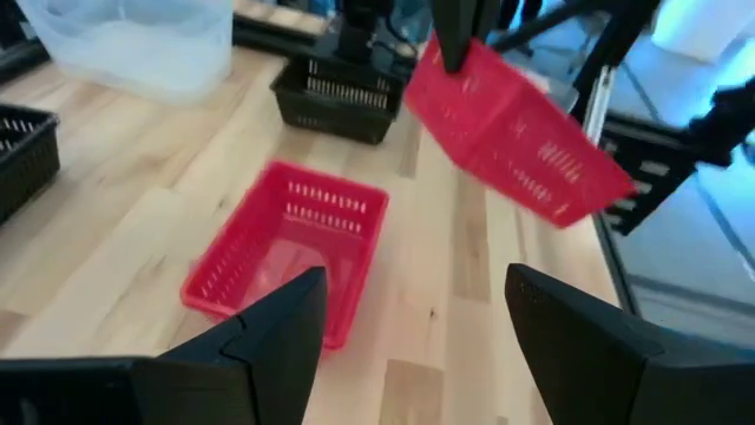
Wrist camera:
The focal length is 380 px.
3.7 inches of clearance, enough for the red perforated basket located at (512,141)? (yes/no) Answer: yes
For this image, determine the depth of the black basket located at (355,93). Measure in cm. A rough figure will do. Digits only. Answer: 55
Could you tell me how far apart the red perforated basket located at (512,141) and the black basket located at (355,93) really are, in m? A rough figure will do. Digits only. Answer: 0.38
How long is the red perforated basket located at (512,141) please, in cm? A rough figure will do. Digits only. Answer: 15
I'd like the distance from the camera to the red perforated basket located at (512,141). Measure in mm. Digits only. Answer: 208
